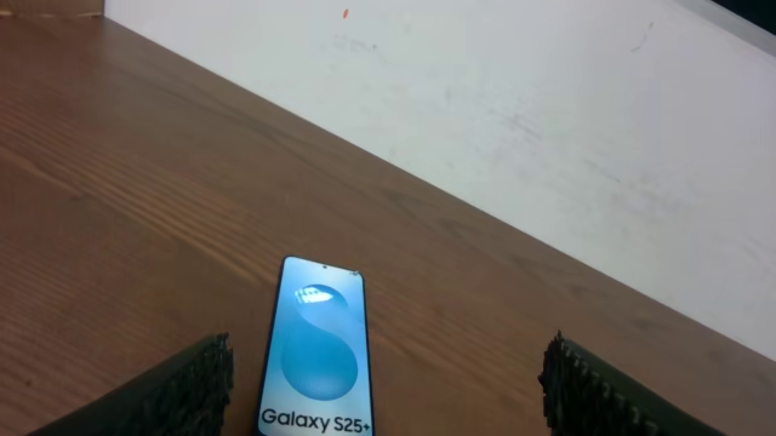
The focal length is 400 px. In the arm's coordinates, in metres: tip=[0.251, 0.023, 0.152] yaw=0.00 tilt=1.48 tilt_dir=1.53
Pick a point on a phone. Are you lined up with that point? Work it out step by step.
Phone: at (317, 379)
Where the gripper would land if it went straight down: below the picture
Offset right in the picture ≈ 0.018 m
Offset up in the picture ≈ 0.103 m
Picture right, in the arm's axes = (cos(yaw), sin(yaw)) = (cos(0.00), sin(0.00)) = (1.000, 0.000)
Picture up, in the arm's axes = (-sin(yaw), cos(yaw)) = (0.000, 1.000)
Move = offset right × picture right + offset up × picture up = 0.018 × (1.000, 0.000) + 0.103 × (0.000, 1.000) = (0.018, 0.103) m
New position = tip + move = (0.251, 0.023) + (0.018, 0.103) = (0.269, 0.126) m
Distance to move = √(0.018² + 0.103²) = 0.105 m
Lined up (within 0.02 m)? 0.105 ≥ 0.02, so no
